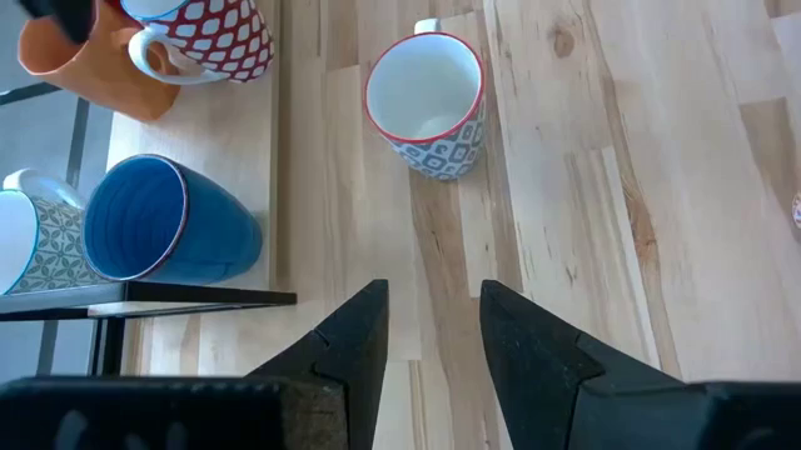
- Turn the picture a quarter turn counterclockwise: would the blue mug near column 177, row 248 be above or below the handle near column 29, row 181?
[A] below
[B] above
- B
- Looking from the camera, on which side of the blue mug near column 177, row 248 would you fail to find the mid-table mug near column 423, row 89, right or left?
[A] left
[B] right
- A
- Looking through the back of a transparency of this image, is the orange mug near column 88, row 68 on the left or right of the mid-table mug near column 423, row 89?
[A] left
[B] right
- B
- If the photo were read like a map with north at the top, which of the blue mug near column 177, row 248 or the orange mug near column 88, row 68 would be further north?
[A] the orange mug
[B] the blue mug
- A
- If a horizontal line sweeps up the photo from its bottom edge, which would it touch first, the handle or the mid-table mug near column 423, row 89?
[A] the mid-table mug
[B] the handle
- B
